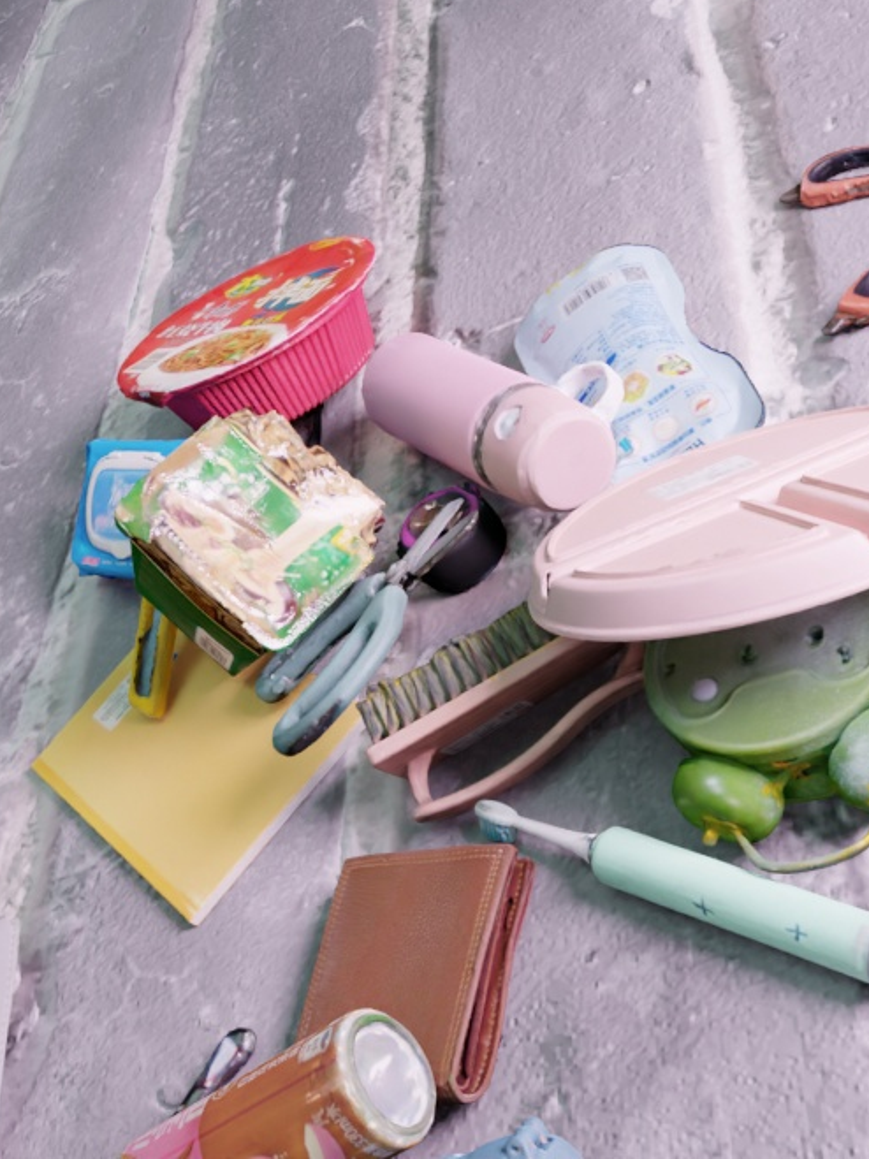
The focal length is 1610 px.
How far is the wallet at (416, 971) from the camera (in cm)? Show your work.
Opposite edges: (507, 843), (445, 1104)
True span across the line of sight ~ 12.0 cm
Span in the image = sqrt((507 - 445)**2 + (1104 - 843)**2) = 268 px
Depth = focal length * true span / span in the image = 1610 * 12.0 / 268 = 72.1 cm
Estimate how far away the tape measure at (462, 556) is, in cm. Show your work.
Opposite edges: (417, 579), (495, 507)
True span across the line of sight ~ 5.8 cm
Span in the image = sqrt((495 - 417)**2 + (579 - 507)**2) = 106 px
Depth = focal length * true span / span in the image = 1610 * 5.8 / 106 = 88.1 cm
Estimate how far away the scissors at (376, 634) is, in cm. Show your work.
Opposite edges: (479, 521), (274, 726)
True span across the line of sight ~ 14.8 cm
Span in the image = sqrt((479 - 274)**2 + (726 - 521)**2) = 290 px
Depth = focal length * true span / span in the image = 1610 * 14.8 / 290 = 82.2 cm
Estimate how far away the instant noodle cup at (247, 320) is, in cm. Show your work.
Opposite edges: (117, 385), (375, 256)
True span across the line of sight ~ 19.1 cm
Span in the image = sqrt((375 - 117)**2 + (385 - 256)**2) = 288 px
Depth = focal length * true span / span in the image = 1610 * 19.1 / 288 = 106.8 cm
